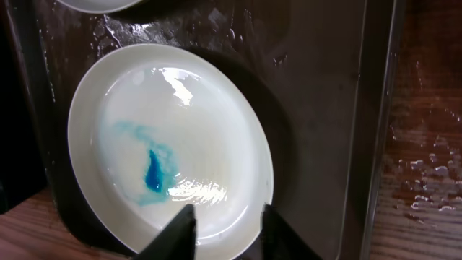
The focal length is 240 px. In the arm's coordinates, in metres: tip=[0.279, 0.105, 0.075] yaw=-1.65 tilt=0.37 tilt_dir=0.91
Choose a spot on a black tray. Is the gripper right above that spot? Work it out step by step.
Black tray: pixel (318, 96)
Spot straight below the gripper: (263, 155)
Error right in the image: about 0.034 m
Error up in the image: about 0.042 m
Image right, in the arm's axes = (cos(yaw), sin(yaw)) = (cos(-1.65), sin(-1.65)) = (-0.079, -0.997)
Image up, in the arm's axes = (-sin(yaw), cos(yaw)) = (0.997, -0.079)
Move = error right * image right + error up * image up = 0.034 * (-0.079, -0.997) + 0.042 * (0.997, -0.079) = (0.039, -0.037) m
Target = tip + move = (0.279, 0.105) + (0.039, -0.037) = (0.318, 0.068) m
Length of the move = sqrt(0.039^2 + (-0.037)^2) = 0.054 m
Lined up (within 0.02 m)? 0.054 >= 0.02, so no
